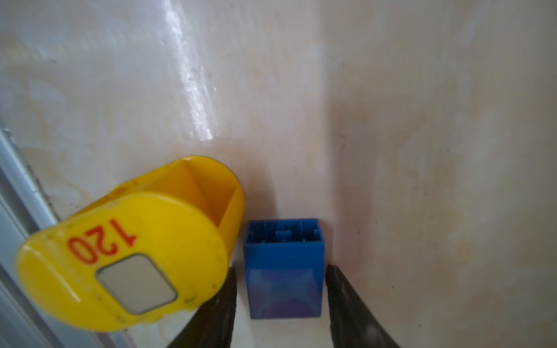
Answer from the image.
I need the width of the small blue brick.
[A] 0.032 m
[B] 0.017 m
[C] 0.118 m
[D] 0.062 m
A
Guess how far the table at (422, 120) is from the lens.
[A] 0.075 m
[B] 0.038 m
A
